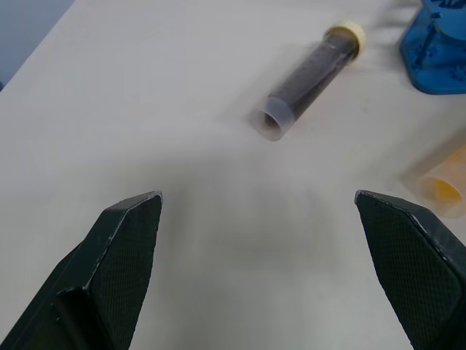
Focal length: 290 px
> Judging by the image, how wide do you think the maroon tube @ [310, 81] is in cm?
2.4 cm
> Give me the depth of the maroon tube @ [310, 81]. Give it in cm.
19.3 cm
